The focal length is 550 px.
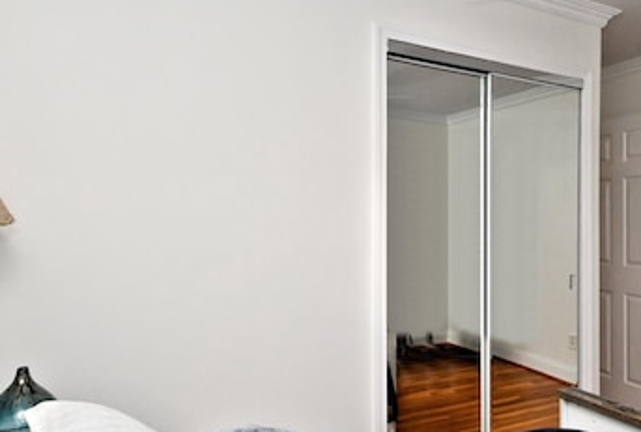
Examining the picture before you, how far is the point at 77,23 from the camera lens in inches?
82.2

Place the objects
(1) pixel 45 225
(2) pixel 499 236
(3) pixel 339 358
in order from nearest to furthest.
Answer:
(1) pixel 45 225 < (3) pixel 339 358 < (2) pixel 499 236

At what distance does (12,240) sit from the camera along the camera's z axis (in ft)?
6.60

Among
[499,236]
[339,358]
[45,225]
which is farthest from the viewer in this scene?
[499,236]

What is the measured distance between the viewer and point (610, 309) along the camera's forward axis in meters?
3.85

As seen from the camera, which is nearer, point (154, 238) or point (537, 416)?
point (154, 238)

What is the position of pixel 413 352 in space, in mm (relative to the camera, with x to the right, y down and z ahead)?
(492, 709, 2802)

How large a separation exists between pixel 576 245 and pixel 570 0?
54.8 inches

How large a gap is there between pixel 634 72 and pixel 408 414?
307cm

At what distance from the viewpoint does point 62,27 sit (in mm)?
2070

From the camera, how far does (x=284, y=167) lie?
236 cm

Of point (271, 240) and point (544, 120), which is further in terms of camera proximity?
point (544, 120)

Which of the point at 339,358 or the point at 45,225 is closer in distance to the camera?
the point at 45,225

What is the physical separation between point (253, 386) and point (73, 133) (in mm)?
1130

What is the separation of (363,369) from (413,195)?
0.91m

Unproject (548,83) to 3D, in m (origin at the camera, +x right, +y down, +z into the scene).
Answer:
(1.32, -0.78, 3.02)

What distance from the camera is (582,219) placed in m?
3.01

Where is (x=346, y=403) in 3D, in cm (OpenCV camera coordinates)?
(13, 83, 245)

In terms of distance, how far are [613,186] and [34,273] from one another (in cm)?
365

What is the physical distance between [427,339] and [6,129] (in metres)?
1.98

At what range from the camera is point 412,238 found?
2.79 metres

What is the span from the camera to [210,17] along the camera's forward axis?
225 centimetres

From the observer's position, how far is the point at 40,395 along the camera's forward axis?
1.69m
